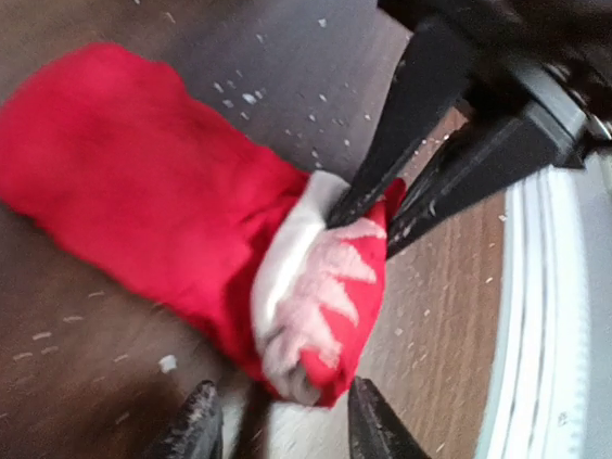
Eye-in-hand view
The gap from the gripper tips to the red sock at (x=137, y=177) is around eight centimetres.
